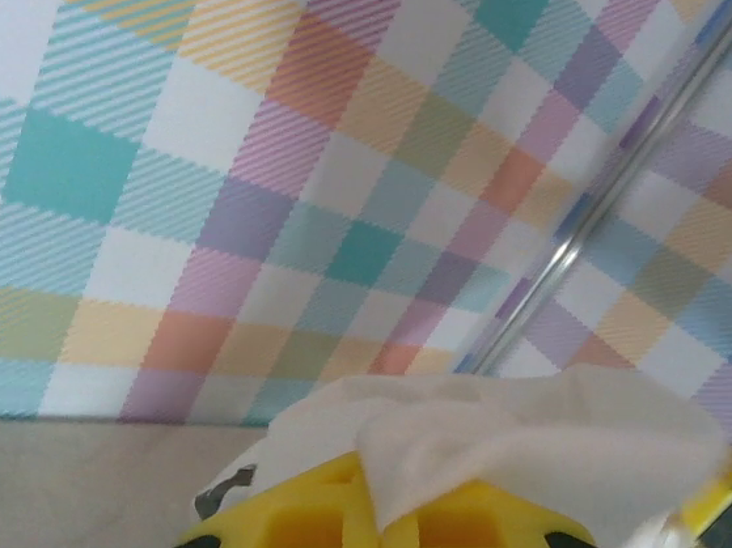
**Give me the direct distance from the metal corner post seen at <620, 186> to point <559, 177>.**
That's roughly 0.125 meters.

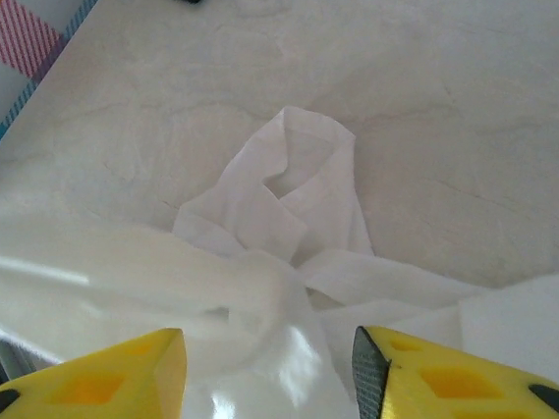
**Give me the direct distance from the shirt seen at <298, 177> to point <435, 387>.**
That's roughly 0.265 meters.

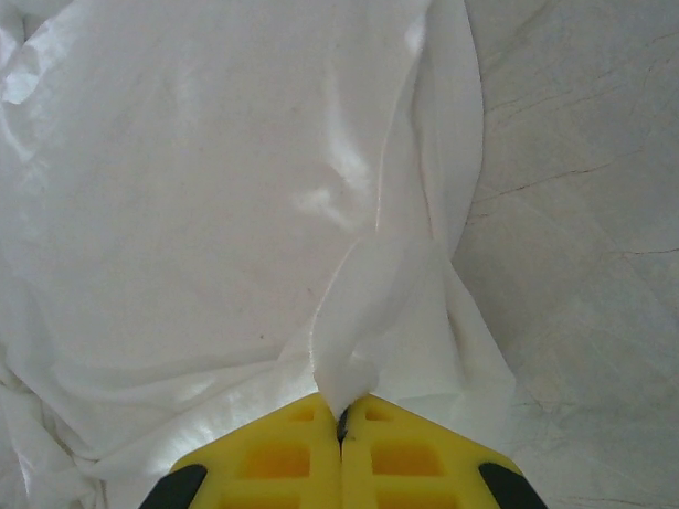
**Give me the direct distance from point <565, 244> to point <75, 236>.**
That's roughly 0.358 meters.

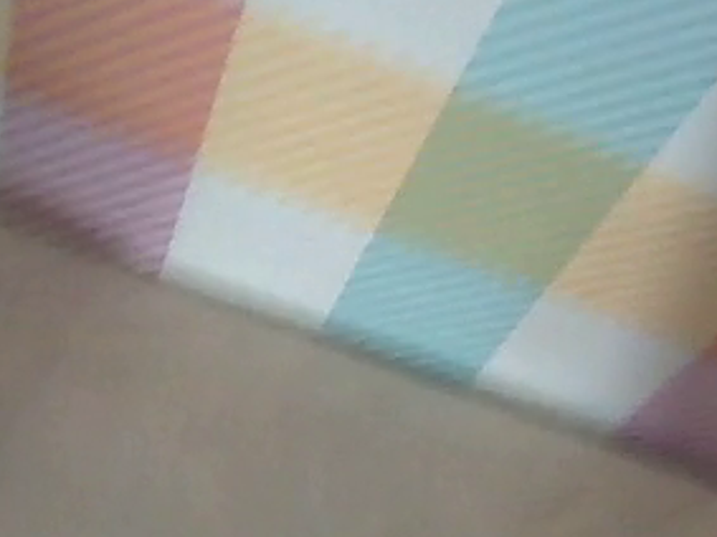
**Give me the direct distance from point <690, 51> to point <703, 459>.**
That's roughly 0.269 meters.

